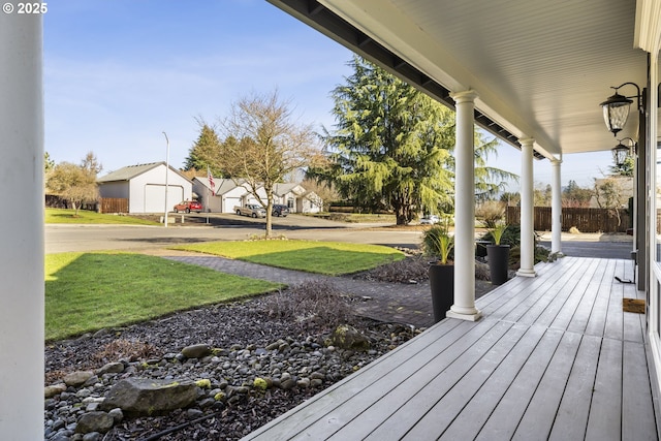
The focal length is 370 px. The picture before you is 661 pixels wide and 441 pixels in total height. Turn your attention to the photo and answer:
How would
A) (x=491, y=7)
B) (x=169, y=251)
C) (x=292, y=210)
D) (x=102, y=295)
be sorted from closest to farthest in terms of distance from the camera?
(x=491, y=7) < (x=102, y=295) < (x=169, y=251) < (x=292, y=210)

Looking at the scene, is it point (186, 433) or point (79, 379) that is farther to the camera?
point (79, 379)

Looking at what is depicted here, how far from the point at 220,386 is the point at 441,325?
2091 millimetres

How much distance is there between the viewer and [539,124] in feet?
19.7

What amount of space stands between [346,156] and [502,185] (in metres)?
8.49

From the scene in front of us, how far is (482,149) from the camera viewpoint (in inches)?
761

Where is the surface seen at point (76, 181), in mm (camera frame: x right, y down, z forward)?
(-16198, -2507, 23938)

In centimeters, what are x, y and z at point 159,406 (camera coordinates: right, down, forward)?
(-109, 119, 239)

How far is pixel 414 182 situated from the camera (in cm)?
2042

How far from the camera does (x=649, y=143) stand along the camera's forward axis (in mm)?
3066

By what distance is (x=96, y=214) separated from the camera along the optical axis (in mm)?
26016

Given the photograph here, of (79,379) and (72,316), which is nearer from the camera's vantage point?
(79,379)

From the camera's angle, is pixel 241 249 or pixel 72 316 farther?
pixel 241 249

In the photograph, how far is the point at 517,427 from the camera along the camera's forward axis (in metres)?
1.90

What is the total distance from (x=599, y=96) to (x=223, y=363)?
519 cm

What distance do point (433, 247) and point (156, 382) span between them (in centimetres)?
621

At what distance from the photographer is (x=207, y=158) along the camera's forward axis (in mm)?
14648

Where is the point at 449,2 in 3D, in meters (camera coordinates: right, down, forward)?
(0.81, -1.48, 2.54)

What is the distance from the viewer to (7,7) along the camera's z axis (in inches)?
40.7

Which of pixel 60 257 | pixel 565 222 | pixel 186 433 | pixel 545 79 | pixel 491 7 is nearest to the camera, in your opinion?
pixel 186 433

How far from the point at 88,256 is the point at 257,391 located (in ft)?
25.7

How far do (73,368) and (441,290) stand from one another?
3561 millimetres

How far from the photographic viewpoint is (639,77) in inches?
154
